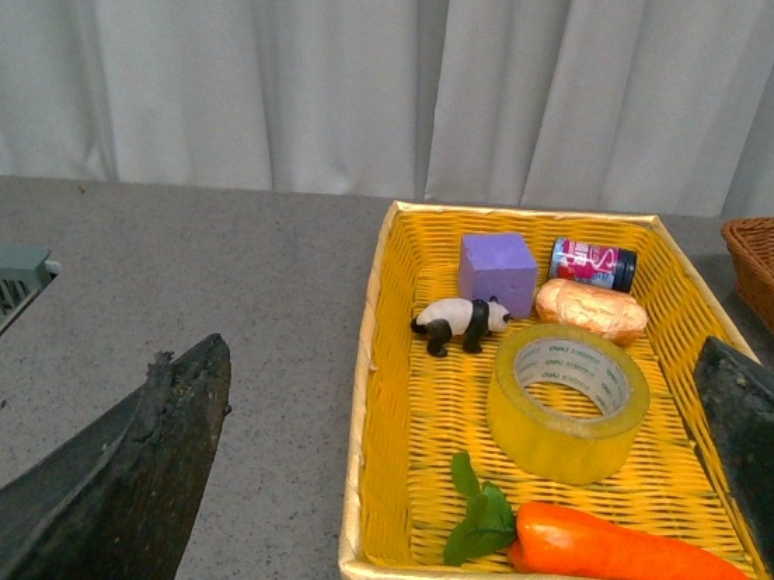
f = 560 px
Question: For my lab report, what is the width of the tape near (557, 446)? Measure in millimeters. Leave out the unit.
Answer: 101

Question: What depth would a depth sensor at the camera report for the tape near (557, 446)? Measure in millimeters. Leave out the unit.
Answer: 369

